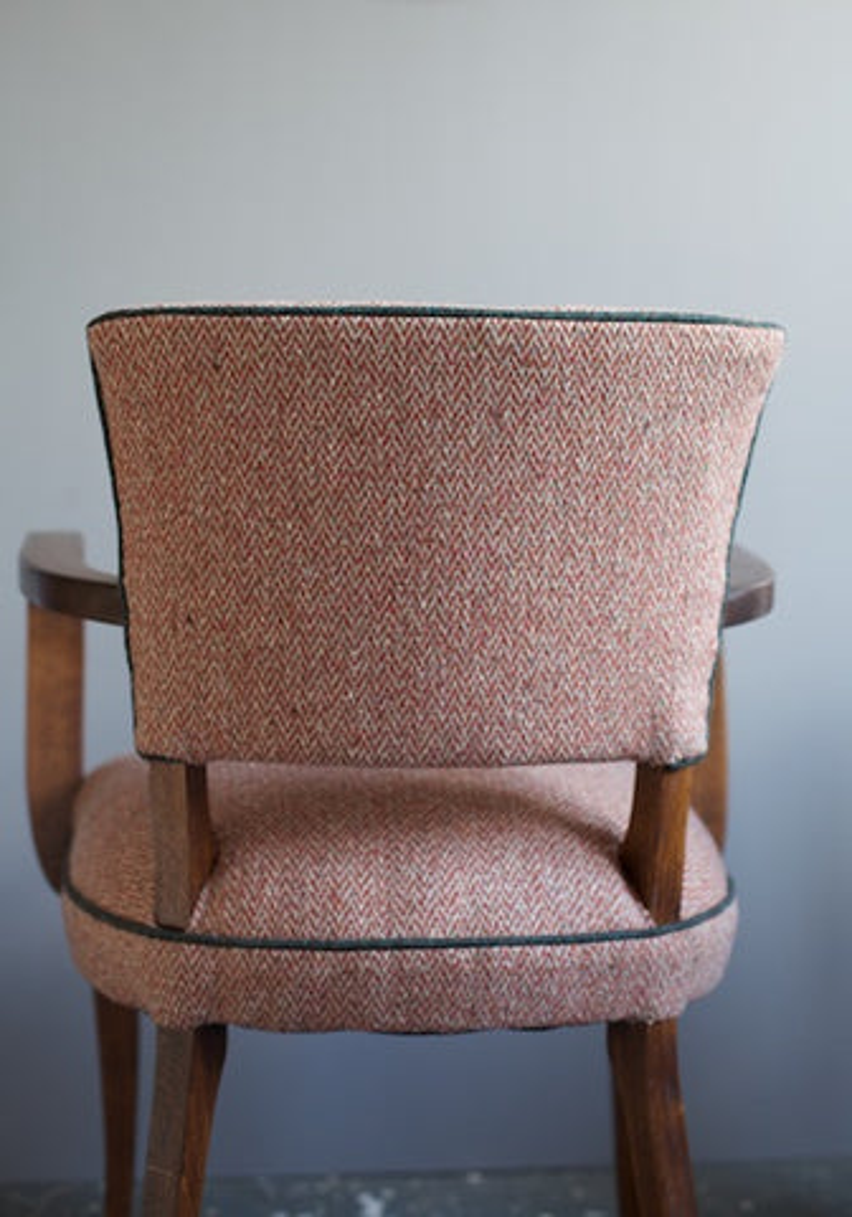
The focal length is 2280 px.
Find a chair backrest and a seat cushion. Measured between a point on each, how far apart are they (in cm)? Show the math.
Chair backrest: at (424, 526), depth: about 156.3 cm
Seat cushion: at (394, 901), depth: about 166.1 cm
Offset in the image plane: about 27.1 cm
Depth offset = 166.1 - 156.3 = 9.8 cm
Straight-line distance = sqrt(offset in the image plane^2 + depth offset^2) = sqrt(27.1^2 + 9.8^2) = 28.8 cm
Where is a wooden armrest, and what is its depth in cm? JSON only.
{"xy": [67, 579], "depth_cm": 177.4}
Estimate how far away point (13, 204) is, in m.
2.408
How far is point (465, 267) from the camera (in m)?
2.430
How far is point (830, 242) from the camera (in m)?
2.436
